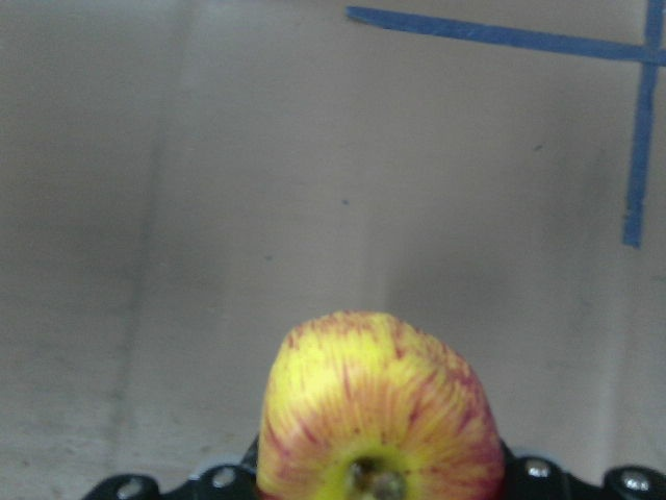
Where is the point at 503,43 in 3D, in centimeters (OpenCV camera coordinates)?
(8.6, -10.7, 25.3)

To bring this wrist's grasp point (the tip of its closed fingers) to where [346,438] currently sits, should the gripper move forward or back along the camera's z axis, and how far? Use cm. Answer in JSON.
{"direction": "back", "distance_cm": 4.8}

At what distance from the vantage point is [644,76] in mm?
255

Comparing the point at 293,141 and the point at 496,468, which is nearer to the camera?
the point at 496,468

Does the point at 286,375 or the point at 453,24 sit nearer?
the point at 286,375

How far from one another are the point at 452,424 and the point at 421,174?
0.16m

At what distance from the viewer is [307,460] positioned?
112 millimetres

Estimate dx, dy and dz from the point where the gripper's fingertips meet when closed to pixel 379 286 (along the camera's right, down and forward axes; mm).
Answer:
(9, -40, 84)

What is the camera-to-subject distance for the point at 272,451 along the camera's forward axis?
115 millimetres

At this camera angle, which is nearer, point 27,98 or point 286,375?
point 286,375

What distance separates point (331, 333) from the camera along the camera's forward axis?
12.5 cm

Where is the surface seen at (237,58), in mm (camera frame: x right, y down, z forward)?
(-52, -96, 245)

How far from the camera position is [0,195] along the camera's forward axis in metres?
0.24

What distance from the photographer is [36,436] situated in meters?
0.23

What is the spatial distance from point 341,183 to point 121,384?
0.482 ft

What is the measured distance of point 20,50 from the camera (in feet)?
0.79

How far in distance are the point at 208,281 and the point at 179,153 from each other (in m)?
0.07

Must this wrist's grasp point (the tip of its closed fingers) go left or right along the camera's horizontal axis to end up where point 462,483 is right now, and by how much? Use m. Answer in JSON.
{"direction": "right", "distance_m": 0.018}

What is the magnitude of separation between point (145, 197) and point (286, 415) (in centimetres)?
16.3

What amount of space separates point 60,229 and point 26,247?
1.9cm

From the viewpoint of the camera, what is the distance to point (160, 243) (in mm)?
239

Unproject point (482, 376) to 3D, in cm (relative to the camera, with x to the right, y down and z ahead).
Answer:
(7.2, 6.6, 24.4)

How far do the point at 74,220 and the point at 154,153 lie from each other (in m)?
0.05

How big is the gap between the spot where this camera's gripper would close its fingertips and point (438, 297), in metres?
0.10

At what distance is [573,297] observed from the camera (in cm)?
24.8
